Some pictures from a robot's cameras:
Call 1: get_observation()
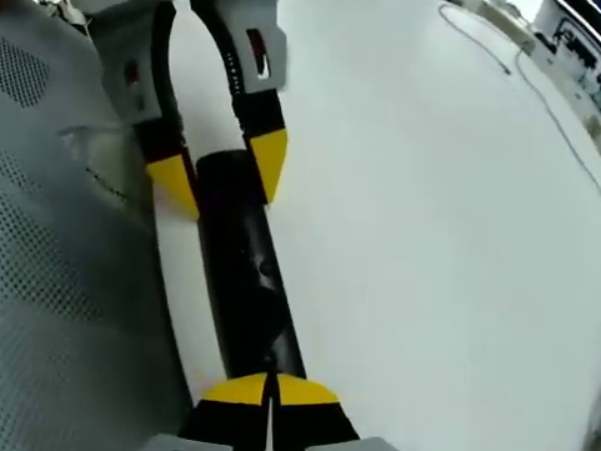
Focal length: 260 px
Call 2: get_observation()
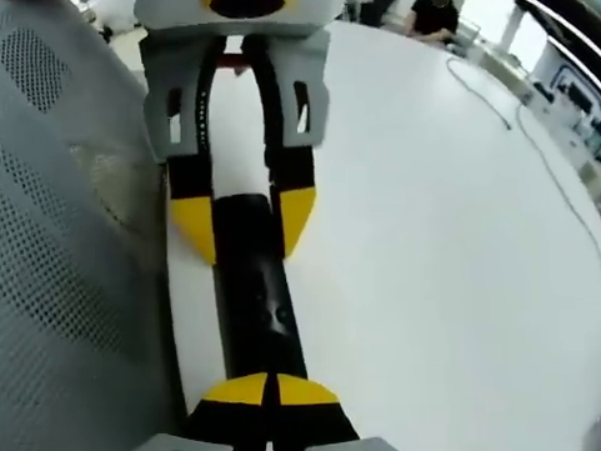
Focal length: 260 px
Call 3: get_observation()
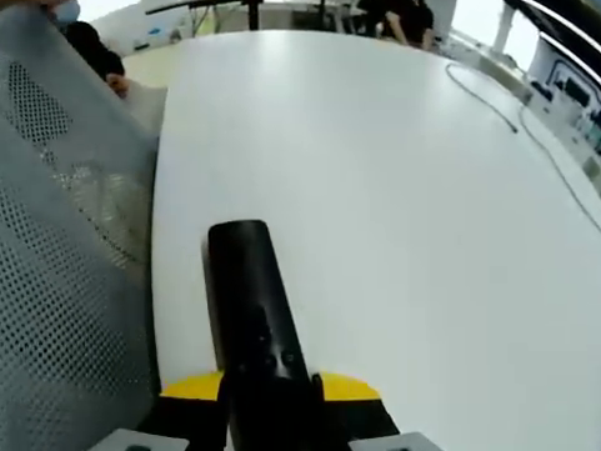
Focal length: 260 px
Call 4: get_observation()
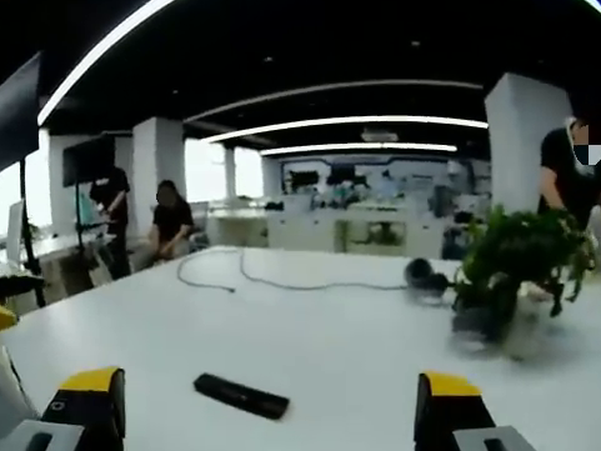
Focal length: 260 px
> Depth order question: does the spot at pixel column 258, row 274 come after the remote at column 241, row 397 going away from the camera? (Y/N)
Y
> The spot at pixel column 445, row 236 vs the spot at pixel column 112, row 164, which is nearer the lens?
The spot at pixel column 112, row 164
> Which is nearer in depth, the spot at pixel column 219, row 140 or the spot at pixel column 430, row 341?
The spot at pixel column 430, row 341
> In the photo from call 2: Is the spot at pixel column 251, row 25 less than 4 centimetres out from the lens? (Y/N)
N
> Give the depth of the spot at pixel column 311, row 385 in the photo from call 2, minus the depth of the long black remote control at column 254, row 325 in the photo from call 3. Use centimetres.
-2.4 centimetres
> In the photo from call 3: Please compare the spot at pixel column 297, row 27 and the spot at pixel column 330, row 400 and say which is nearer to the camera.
The spot at pixel column 330, row 400
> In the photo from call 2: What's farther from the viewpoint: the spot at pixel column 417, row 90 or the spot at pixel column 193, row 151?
The spot at pixel column 417, row 90
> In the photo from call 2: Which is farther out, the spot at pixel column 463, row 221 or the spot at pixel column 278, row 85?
The spot at pixel column 463, row 221
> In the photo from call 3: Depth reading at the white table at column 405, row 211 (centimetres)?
19.7 centimetres
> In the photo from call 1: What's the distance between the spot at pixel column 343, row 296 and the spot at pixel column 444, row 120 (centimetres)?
20.8 centimetres
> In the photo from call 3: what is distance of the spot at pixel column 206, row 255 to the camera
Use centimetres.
15.3 centimetres
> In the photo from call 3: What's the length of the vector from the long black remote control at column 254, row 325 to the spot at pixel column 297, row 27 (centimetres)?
266.4 centimetres
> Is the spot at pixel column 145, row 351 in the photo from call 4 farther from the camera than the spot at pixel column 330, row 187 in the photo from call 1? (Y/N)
Y
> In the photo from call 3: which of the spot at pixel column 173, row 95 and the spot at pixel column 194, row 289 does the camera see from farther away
The spot at pixel column 173, row 95
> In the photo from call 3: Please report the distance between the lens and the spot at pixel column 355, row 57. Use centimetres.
44.5 centimetres
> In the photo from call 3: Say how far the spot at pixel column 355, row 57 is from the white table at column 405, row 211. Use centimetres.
41.0 centimetres
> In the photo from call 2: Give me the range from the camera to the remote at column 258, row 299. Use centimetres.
13.4 centimetres
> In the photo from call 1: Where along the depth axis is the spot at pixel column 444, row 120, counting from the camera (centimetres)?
22.6 centimetres
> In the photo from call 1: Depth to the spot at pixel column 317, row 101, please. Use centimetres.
21.2 centimetres
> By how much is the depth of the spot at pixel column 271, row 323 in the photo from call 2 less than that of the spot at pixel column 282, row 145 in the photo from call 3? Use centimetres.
9.8 centimetres
